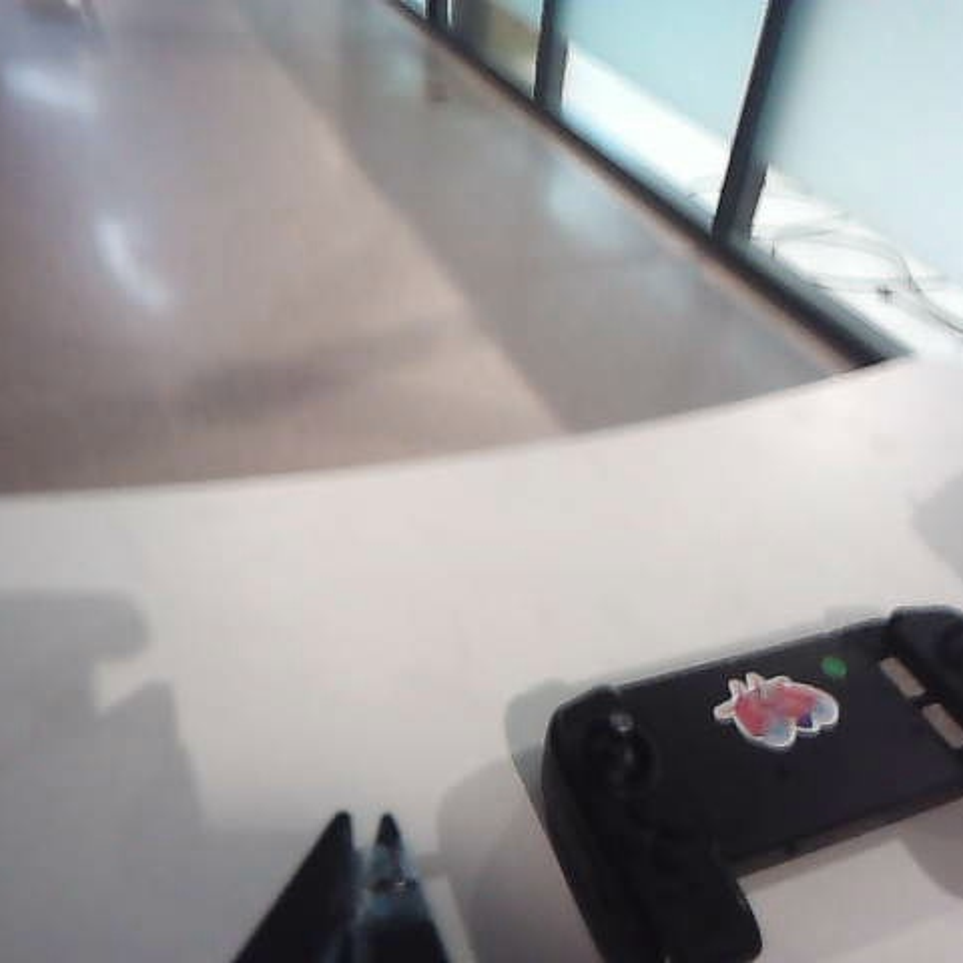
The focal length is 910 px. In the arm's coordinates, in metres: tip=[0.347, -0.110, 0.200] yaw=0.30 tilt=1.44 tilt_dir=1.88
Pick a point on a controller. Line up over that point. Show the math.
Controller: pixel (813, 771)
Spot straight below the gripper: below the image
Offset right in the image ≈ 0.147 m
Offset up in the image ≈ 0.164 m
Image right, in the arm's axes = (cos(yaw), sin(yaw)) = (cos(0.30), sin(0.30)) = (0.955, 0.296)
Image up, in the arm's axes = (-sin(yaw), cos(yaw)) = (-0.296, 0.955)
Move = offset right * image right + offset up * image up = 0.147 * (0.955, 0.296) + 0.164 * (-0.296, 0.955) = (0.092, 0.200) m
New position = tip + move = (0.347, -0.110) + (0.092, 0.200) = (0.439, 0.090) m
Length of the move = sqrt(0.092^2 + 0.200^2) = 0.220 m
Lined up before moving (within 0.02 m)? 0.220 >= 0.02, so no
